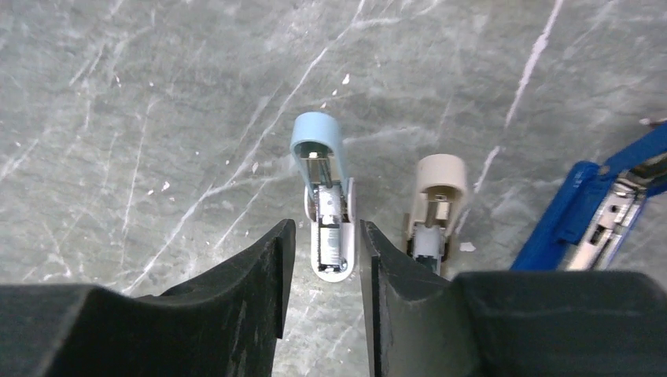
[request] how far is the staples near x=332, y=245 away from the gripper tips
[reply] 6.0 cm
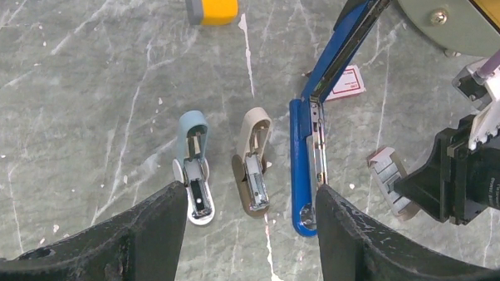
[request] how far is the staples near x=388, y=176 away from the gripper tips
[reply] 33.8 cm
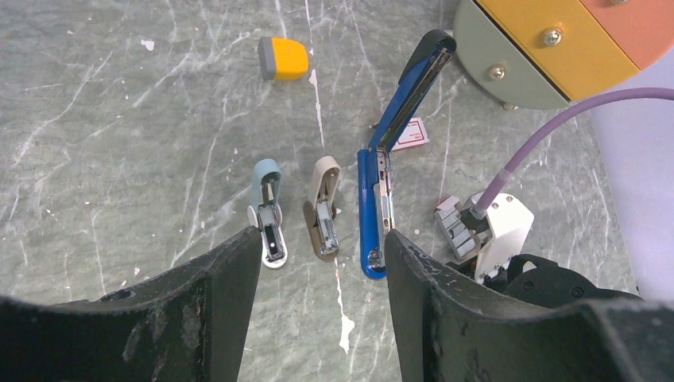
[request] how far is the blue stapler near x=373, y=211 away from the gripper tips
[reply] 25.2 cm
